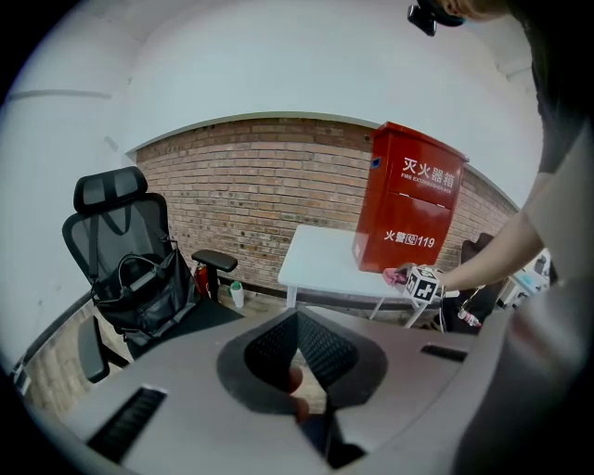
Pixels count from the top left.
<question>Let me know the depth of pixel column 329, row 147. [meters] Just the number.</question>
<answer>0.779</answer>
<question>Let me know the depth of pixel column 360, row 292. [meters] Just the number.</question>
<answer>0.421</answer>
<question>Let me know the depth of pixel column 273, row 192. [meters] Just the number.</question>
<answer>0.943</answer>
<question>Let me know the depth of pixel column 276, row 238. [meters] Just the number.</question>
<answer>1.078</answer>
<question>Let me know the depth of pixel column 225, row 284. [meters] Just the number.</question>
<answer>1.372</answer>
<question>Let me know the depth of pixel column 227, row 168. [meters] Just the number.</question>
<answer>0.916</answer>
